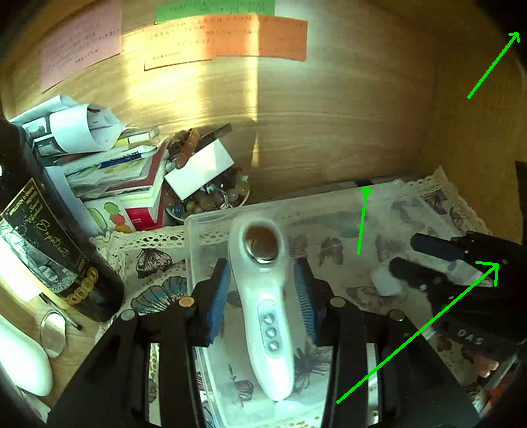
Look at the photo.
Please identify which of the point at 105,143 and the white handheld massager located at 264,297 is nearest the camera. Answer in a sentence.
Between the point at 105,143 and the white handheld massager located at 264,297, the one closer to the camera is the white handheld massager located at 264,297.
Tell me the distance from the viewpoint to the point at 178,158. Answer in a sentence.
Along the camera's viewing axis, the point at 178,158 is 0.176m out.
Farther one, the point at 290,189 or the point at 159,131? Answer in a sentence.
Ranking the point at 290,189 and the point at 159,131 by depth, the farther comes out as the point at 290,189.
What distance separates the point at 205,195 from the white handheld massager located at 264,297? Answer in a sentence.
Taking depth into account, the point at 205,195 and the white handheld massager located at 264,297 are 0.147m apart.
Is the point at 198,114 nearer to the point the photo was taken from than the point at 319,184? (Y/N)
Y
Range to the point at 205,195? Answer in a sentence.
From where the picture was taken, the point at 205,195 is about 0.219m away.
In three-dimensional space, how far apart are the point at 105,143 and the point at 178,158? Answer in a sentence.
The real-world distance between the point at 105,143 and the point at 178,158 is approximately 0.088m.
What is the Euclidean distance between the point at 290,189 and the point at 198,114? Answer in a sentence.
The estimated distance from the point at 198,114 to the point at 290,189 is 0.190m.
